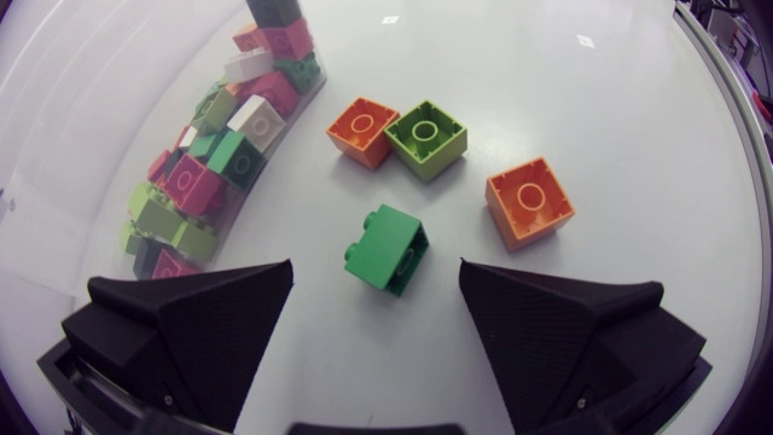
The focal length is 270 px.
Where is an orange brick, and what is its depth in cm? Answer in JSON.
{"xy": [361, 128], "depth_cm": 15.8}
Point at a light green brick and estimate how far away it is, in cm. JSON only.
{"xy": [425, 138], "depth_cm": 14.6}
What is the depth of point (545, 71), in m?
0.159
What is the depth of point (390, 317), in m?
0.122
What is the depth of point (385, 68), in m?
0.203
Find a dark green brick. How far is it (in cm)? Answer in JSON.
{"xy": [387, 247], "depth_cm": 10.5}
